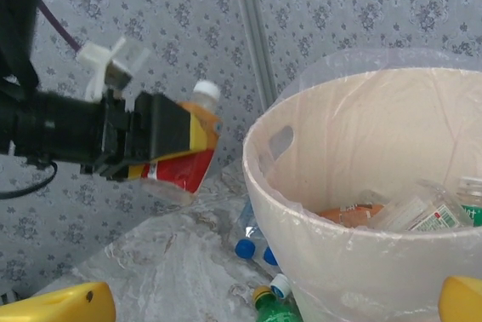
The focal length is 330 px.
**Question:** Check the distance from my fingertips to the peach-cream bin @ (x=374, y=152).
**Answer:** 37 centimetres

